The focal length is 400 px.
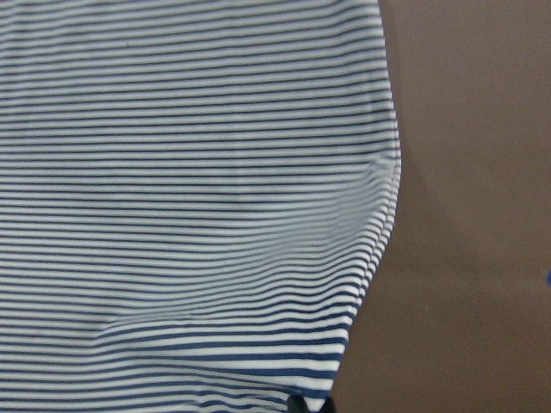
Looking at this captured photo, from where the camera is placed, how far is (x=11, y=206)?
1.051ft

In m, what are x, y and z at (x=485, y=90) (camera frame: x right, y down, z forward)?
(0.131, -0.072, 0.250)

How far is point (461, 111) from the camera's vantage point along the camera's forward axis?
254 mm

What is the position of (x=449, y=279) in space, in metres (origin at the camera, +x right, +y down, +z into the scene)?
(0.116, 0.050, 0.267)

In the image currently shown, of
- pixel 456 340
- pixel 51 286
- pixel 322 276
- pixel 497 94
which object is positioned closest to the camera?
pixel 322 276

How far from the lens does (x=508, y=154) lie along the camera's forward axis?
0.252m

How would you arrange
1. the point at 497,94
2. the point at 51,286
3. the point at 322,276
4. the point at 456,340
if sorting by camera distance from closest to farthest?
the point at 322,276 < the point at 497,94 < the point at 456,340 < the point at 51,286

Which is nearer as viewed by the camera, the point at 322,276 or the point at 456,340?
the point at 322,276

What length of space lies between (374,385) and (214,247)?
15.1cm

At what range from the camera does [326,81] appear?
27.0 cm

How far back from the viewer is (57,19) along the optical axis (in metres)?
0.306

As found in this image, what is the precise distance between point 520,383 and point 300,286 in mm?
171

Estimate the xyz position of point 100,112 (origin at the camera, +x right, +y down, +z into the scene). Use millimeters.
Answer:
(-137, -72, 308)

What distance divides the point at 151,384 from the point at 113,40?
0.245 metres

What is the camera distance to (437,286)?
27.0cm

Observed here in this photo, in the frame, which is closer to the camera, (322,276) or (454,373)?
(322,276)

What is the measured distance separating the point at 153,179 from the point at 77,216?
70mm

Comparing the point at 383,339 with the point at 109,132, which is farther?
the point at 109,132

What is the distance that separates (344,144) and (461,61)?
0.088 meters

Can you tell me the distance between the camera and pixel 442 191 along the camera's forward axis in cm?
26.2

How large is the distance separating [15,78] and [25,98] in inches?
0.70

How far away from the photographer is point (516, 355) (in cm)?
26.4

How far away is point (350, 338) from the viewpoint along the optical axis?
285 millimetres
